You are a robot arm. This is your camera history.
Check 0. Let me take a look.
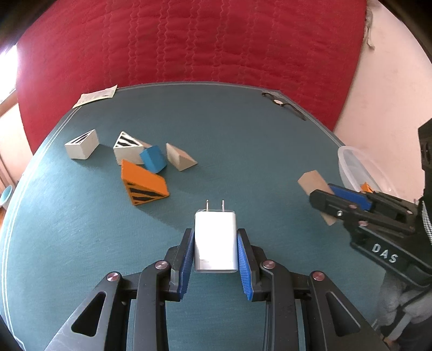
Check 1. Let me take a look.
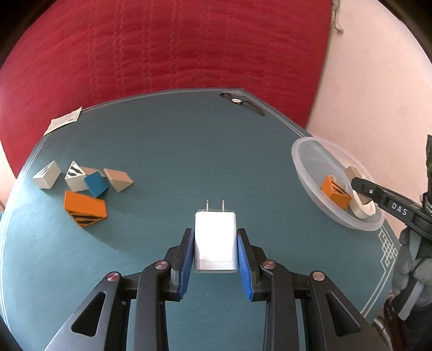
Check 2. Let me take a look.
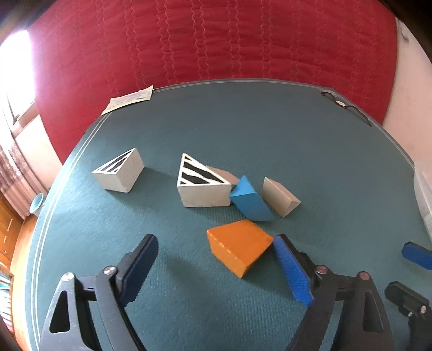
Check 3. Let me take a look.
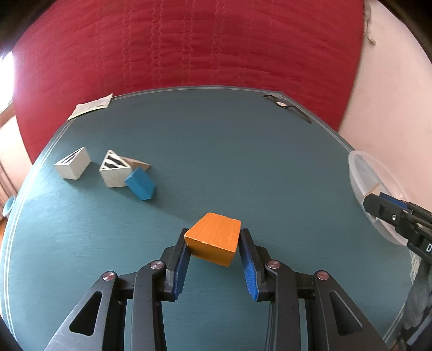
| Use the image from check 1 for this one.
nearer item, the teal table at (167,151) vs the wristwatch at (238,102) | teal table |
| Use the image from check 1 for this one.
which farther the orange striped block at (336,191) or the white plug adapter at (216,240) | orange striped block |
